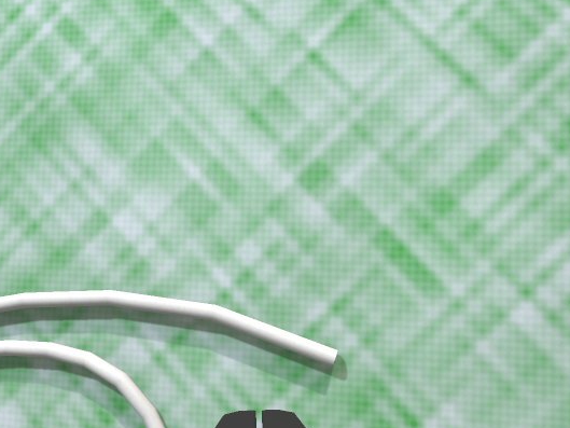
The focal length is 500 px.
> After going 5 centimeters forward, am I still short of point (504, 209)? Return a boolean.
false
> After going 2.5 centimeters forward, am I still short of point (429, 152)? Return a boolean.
true
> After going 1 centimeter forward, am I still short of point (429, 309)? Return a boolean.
true
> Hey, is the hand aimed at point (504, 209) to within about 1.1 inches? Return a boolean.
false
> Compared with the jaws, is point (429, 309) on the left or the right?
right
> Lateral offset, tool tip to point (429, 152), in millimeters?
right: 40
